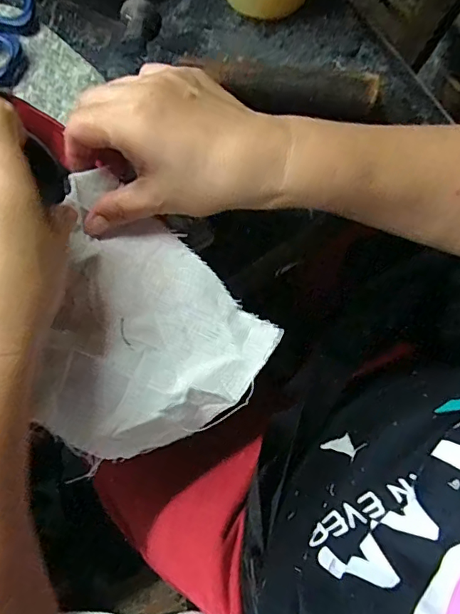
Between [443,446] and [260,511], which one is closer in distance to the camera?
[443,446]

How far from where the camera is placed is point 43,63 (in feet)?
1.156

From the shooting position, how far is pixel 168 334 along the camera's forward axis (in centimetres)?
27.2

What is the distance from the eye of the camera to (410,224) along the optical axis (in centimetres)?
30.5

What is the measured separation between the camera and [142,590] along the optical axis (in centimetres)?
49.7

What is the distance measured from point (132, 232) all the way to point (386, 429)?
0.674 ft

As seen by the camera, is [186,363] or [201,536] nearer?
[186,363]

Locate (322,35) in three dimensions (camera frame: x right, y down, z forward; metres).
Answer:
(0.065, -0.199, 0.391)

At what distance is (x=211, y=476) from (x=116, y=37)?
14.99 inches

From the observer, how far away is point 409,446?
29.6cm

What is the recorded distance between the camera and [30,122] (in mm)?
287

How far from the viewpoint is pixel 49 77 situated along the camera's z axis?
0.349 m

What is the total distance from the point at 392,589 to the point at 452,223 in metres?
0.205

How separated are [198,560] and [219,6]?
1.518 ft

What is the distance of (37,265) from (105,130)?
102 mm

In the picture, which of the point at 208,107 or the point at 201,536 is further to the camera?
the point at 201,536

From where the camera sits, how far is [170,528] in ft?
1.381

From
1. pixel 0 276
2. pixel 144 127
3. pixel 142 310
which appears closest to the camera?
pixel 0 276

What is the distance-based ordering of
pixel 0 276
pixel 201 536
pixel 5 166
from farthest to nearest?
pixel 201 536
pixel 5 166
pixel 0 276

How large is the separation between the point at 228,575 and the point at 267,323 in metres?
0.260

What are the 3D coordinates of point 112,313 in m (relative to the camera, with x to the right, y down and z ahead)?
(-0.073, 0.005, 0.279)

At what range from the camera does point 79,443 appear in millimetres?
210

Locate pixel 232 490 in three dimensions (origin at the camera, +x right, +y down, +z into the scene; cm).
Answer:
(0.0, 17.0, 41.9)
